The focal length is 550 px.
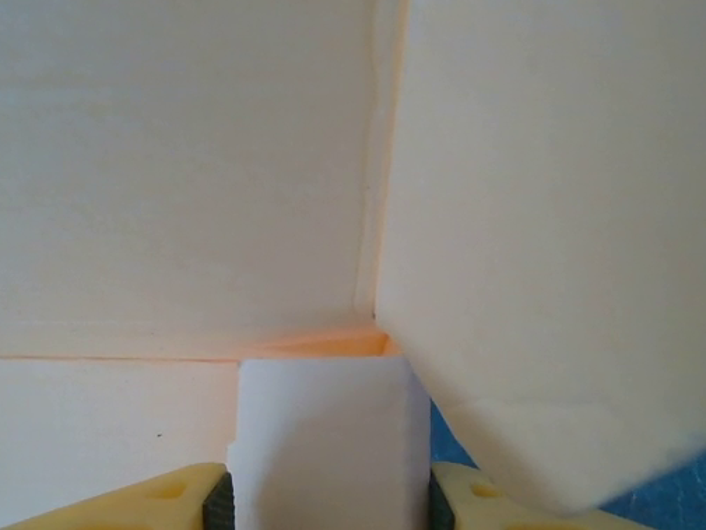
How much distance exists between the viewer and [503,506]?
0.240 ft

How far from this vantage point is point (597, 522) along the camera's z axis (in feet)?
0.23

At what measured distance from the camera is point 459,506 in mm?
73

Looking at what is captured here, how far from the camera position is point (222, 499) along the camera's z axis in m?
0.08

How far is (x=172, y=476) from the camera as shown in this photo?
3.17 inches

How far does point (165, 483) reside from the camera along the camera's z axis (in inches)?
3.09

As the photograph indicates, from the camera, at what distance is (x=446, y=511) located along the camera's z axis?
7.6 centimetres
